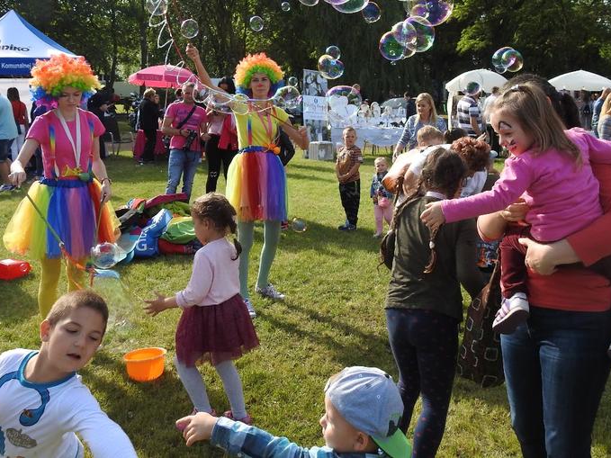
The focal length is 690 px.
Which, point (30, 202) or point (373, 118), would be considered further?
point (373, 118)

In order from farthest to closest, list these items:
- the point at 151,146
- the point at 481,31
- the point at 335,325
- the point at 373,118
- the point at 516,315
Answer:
the point at 481,31
the point at 373,118
the point at 151,146
the point at 335,325
the point at 516,315

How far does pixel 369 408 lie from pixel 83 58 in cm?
367

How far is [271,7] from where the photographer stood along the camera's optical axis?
31032 millimetres

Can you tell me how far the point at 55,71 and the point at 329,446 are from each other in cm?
326

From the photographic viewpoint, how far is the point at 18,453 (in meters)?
2.48

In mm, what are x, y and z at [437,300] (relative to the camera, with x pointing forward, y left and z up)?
(2921, -570, -310)

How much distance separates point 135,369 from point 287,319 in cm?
146

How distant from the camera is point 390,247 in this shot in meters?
3.27

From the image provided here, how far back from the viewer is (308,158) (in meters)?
16.9

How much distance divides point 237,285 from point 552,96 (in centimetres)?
200

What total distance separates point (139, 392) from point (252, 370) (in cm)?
71

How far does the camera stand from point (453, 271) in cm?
296

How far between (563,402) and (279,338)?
2.93m

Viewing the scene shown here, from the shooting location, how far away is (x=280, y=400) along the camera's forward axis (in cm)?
409

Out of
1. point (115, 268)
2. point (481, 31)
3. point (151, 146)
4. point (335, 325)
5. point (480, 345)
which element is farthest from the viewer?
point (481, 31)

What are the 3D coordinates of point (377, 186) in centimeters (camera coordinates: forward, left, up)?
(832, -88, 52)

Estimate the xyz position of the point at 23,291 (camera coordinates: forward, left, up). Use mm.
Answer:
(6265, 2504, -561)

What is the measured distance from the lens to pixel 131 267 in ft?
23.1

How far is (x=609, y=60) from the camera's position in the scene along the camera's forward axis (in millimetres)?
39371

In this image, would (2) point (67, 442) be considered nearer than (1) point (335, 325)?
Yes

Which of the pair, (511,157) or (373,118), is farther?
(373,118)

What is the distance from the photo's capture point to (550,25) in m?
36.2
